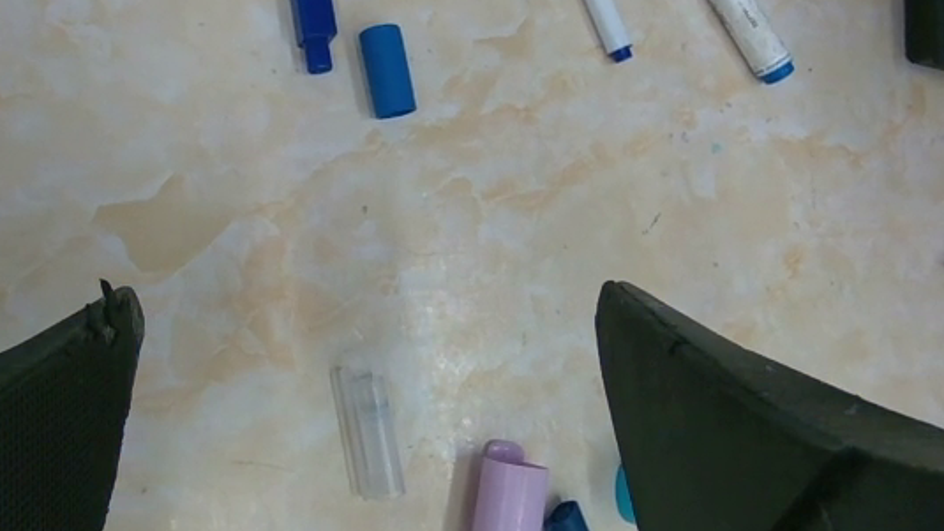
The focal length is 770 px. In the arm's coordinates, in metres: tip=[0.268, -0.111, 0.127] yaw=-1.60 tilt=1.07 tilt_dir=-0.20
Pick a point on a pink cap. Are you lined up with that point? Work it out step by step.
Pink cap: at (514, 480)
Going straight down, the gripper lands at: (271, 317)
Gap right in the picture ≈ 0.081 m
Gap up in the picture ≈ -0.054 m
Picture right, in the arm's axes = (cos(yaw), sin(yaw)) = (cos(-1.60), sin(-1.60)) = (-0.029, -1.000)
Picture up, in the arm's axes = (-sin(yaw), cos(yaw)) = (1.000, -0.029)
Move = gap right * picture right + gap up * picture up = 0.081 * (-0.029, -1.000) + (-0.054) * (1.000, -0.029) = (-0.056, -0.079) m
Goal = tip + move = (0.268, -0.111) + (-0.056, -0.079) = (0.212, -0.190) m
Distance to move = sqrt((-0.056)^2 + (-0.079)^2) = 0.097 m
Lined up (within 0.02 m)? 0.097 >= 0.02, so no
